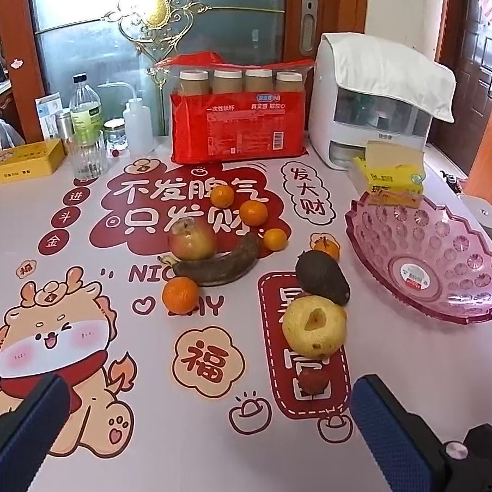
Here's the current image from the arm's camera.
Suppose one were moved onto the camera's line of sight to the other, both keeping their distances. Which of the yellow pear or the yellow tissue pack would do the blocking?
the yellow pear

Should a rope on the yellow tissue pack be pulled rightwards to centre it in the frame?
no

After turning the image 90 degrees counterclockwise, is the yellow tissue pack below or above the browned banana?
above

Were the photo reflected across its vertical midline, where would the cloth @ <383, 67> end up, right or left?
left

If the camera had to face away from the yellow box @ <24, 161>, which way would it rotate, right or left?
right

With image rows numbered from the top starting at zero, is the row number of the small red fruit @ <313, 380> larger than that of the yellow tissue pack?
yes

